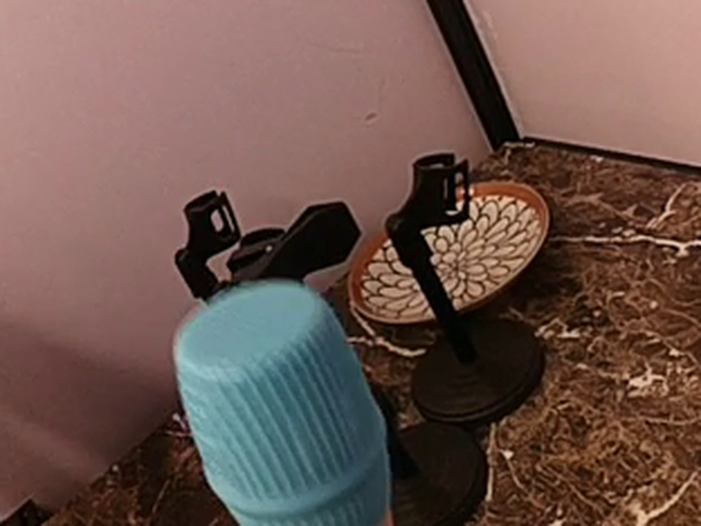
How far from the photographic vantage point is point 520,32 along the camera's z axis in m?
0.835

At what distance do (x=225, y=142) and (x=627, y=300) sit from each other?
44.2 centimetres

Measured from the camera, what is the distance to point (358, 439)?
170mm

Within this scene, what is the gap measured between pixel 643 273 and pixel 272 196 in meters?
0.413

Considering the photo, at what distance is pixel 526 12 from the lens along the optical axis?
2.632 ft

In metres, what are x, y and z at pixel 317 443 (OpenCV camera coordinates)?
(-0.007, 0.039, 0.164)

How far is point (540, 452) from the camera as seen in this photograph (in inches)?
20.68

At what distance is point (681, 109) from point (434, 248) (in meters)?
0.288

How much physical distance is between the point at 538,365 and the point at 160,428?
403 millimetres

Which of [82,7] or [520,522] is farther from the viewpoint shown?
[82,7]

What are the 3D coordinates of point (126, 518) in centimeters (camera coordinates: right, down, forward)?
(-21.3, 23.8, 68.1)

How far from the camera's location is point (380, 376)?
2.236 ft

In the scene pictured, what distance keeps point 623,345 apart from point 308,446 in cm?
46.1

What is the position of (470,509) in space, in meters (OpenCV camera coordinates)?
(0.081, 0.170, 0.509)

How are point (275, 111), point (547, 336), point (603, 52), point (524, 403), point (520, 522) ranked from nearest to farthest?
point (520, 522)
point (524, 403)
point (547, 336)
point (603, 52)
point (275, 111)

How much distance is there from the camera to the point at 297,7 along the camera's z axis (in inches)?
31.87

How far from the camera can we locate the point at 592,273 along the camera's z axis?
654mm

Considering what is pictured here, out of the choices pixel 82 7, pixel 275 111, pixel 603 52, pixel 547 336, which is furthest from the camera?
pixel 275 111

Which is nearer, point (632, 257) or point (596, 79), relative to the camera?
point (632, 257)

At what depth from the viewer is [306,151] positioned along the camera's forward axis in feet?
2.808

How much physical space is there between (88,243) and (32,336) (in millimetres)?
111

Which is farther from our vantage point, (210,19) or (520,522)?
(210,19)

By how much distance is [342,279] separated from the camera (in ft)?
2.771
